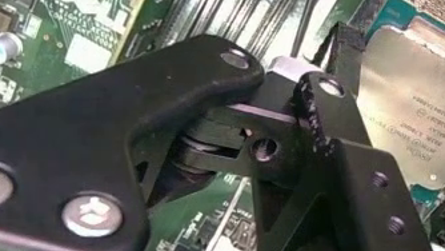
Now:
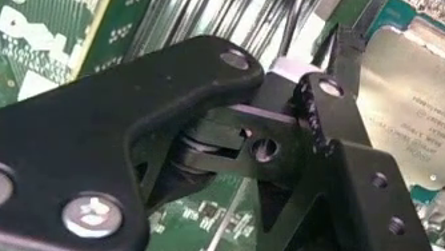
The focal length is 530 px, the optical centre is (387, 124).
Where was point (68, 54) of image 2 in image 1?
[112, 18]
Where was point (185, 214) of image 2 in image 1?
hidden
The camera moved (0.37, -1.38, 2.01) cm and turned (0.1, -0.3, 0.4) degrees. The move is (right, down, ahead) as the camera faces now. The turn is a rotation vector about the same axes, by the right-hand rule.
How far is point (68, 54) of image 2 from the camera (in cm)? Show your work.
Same point in image 1: (112, 18)
Lens distortion: small
Corrected for the turn = (112, 18) rotated by (-0.1, 0.3, -0.4) degrees = (115, 21)
Disparity in x = 115 − 68 = 47 px
Pixels from centre = 115 − 387 = -272 px
Depth = (focal length × move right − pixels from centre × move ahead) / disparity = (530 × 0.37 − (-272) × 2.01) / 47 = (196.1 − (-546.72)) / 47 = 742.82 / 47 = 15.8 cm
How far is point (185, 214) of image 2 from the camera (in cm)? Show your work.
Same point in image 1: hidden, so can't triangulate
Depth ≈ 18.5 cm
